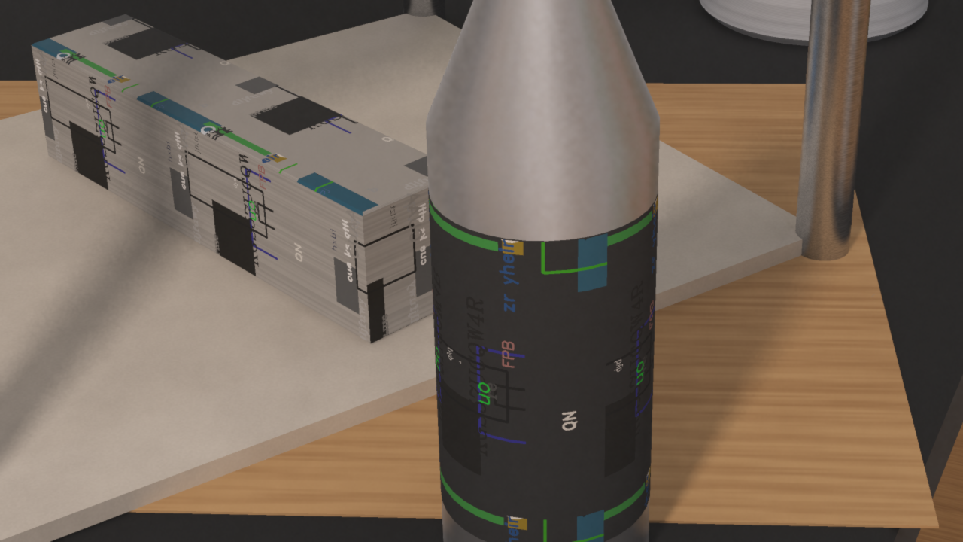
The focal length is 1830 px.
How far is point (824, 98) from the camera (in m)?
0.565
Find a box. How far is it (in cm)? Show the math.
Position in the image: (244, 170)
Opposite edges: (196, 241), (285, 88)
Span in the image = sqrt((285 - 196)**2 + (241 - 88)**2) = 177 px
True span ~ 5.8 cm
Distance from the camera = focal length * true span / span in the image = 1830 * 5.8 / 177 = 60.0 cm
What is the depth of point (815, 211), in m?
0.585
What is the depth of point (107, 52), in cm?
62.9
